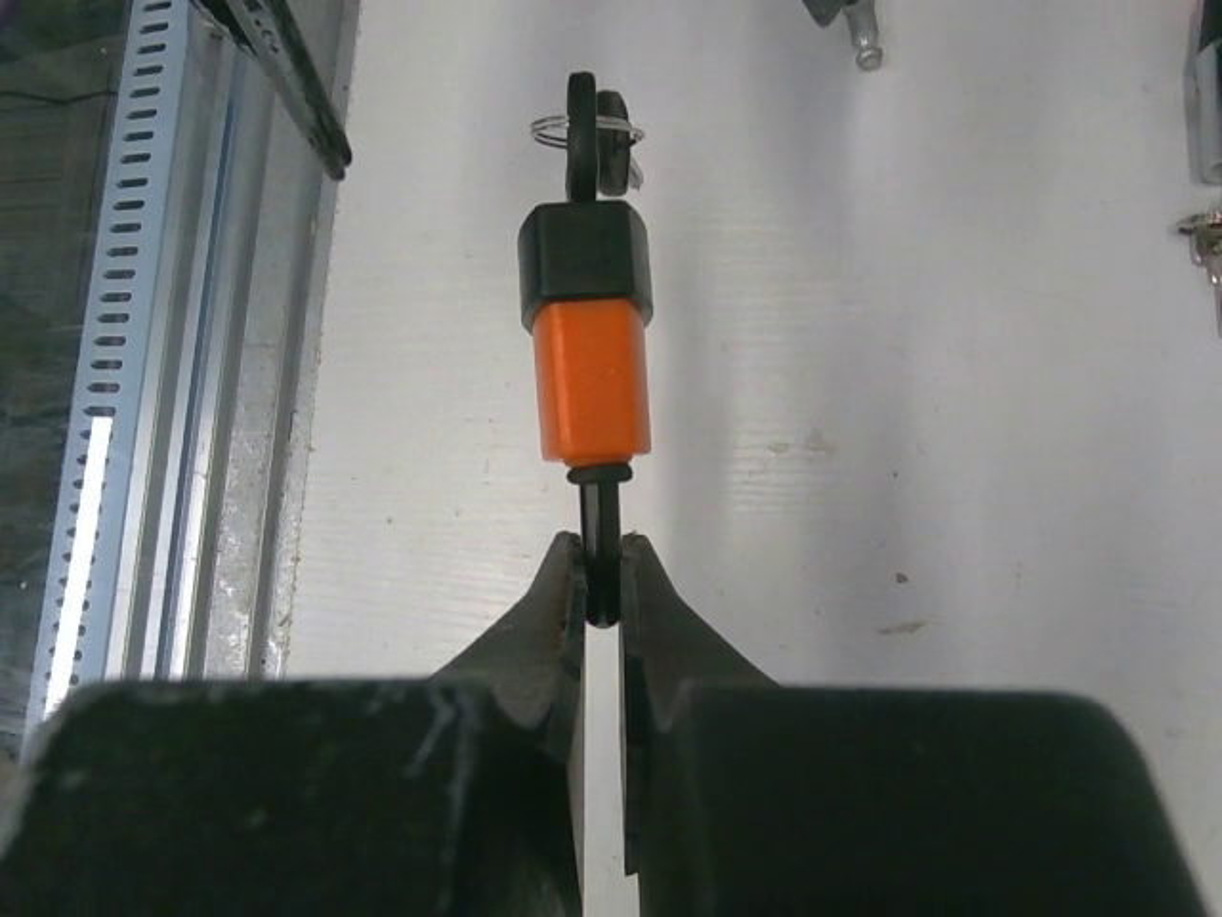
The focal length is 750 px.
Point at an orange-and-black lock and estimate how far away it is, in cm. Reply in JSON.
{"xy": [583, 247], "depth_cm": 11.9}
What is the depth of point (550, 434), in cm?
12.1
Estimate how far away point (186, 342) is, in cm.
32.8
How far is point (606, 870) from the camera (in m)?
0.261
